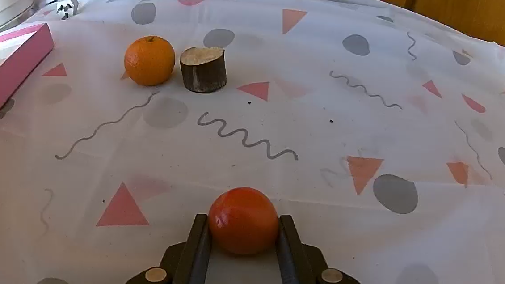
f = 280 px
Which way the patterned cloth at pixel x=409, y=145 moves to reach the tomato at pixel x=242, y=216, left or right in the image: left.
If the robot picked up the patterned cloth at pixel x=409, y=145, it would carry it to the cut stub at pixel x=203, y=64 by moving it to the left in the frame.
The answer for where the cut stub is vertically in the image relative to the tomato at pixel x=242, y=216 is up.
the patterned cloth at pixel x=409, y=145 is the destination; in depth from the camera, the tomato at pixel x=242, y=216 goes farther
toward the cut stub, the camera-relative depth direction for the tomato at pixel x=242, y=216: farther
